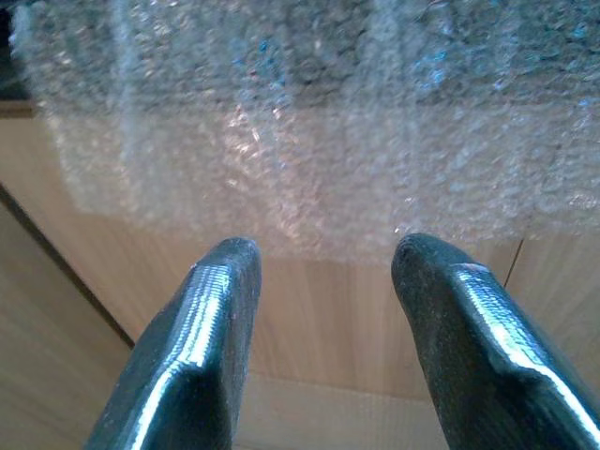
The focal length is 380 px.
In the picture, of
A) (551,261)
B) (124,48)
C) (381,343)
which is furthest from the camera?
(381,343)

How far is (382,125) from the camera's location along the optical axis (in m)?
0.169

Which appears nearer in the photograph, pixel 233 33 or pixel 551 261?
pixel 233 33

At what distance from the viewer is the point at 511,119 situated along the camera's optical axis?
0.170m

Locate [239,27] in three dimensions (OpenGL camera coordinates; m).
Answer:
(-0.028, 0.086, -0.167)

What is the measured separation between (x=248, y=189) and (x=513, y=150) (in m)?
0.134

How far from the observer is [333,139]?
0.178 m

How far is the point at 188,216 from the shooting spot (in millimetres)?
235

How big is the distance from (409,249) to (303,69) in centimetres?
10.8

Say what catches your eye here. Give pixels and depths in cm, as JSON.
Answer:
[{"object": "bubble wrap", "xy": [308, 142], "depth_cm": 18.3}]

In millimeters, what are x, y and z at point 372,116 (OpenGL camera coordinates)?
(31, 47, -168)

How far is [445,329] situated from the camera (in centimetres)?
7.1

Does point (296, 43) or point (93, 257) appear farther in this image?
point (93, 257)

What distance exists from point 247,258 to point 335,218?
11.6 cm

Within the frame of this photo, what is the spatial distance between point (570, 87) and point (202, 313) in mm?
178

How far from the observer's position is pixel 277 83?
17.5 centimetres

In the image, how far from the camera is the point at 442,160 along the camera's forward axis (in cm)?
17.9

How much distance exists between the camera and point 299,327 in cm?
42.8
